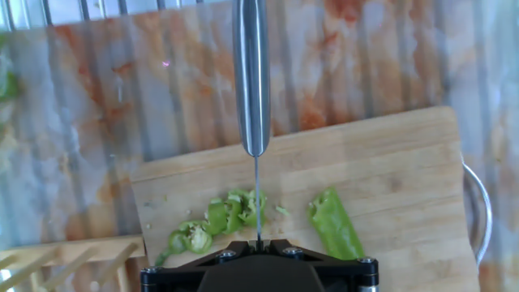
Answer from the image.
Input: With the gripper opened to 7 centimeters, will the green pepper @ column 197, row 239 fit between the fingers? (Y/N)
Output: Y.
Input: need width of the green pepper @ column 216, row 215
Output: About 2.0 centimeters, judging by the image.
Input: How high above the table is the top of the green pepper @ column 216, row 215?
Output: It reaches 3.8 centimeters.
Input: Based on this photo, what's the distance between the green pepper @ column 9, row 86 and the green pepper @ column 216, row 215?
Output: Straight line: 25.1 centimeters.
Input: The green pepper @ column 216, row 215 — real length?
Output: I'd say 3.5 centimeters.
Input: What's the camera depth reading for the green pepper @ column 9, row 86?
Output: About 37.6 centimeters from the camera.
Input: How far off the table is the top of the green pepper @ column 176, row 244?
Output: It reaches 3.4 centimeters.
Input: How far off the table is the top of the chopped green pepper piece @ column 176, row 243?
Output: It reaches 3.4 centimeters.
